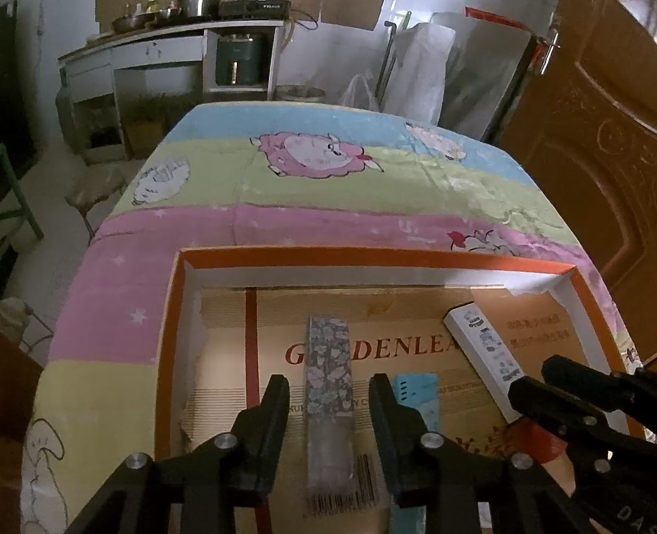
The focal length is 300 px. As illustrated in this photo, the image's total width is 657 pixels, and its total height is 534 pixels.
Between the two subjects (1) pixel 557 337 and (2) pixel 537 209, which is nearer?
(1) pixel 557 337

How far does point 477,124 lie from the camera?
108.5 centimetres

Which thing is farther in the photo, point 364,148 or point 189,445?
point 364,148

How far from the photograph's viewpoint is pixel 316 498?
3.87 inches

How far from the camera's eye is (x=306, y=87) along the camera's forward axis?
1.647 meters

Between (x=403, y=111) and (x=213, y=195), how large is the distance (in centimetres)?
122.1

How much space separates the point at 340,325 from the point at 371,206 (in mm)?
131

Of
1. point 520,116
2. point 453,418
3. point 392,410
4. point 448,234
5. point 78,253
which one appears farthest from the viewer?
point 78,253

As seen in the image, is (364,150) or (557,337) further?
(364,150)

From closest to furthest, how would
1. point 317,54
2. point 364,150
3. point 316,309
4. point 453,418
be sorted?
point 453,418 → point 316,309 → point 364,150 → point 317,54

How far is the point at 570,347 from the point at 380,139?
303 mm

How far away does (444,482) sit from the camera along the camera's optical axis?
2.15 inches

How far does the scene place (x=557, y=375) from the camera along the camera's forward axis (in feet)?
0.424

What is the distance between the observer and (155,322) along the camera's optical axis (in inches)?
5.76

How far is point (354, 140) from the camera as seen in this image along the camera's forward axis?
334mm

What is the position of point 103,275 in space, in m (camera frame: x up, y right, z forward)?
(-0.001, -0.147, 0.159)

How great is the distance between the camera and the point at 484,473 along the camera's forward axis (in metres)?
0.058

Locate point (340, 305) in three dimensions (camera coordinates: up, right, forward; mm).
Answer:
(-22, 7, 171)

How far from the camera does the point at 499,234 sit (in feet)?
0.854

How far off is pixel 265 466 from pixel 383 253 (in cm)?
12.5

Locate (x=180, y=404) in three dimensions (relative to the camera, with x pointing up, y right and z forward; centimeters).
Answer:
(-5.9, -6.6, 11.3)

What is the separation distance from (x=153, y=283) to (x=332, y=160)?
8.06 inches

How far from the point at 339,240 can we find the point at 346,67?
1815mm
